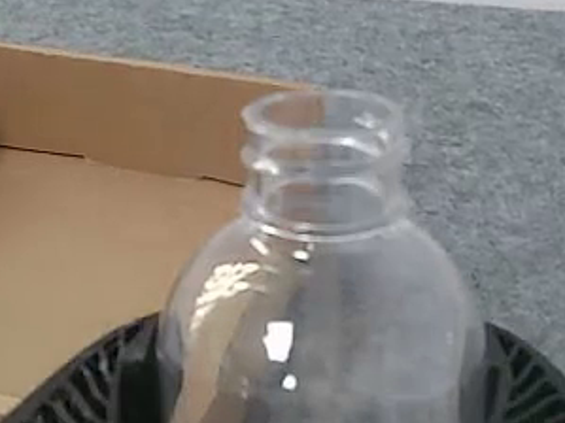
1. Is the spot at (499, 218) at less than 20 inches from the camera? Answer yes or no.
Yes.
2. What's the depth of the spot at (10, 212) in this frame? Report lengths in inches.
13.2 inches, roughly.
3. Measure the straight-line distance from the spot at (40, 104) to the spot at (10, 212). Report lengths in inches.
The distance is about 1.8 inches.
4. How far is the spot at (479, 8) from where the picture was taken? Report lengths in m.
It's roughly 0.447 meters from the lens.
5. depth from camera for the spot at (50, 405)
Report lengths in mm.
Its depth is about 105 millimeters.
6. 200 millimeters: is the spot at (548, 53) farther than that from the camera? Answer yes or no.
Yes.
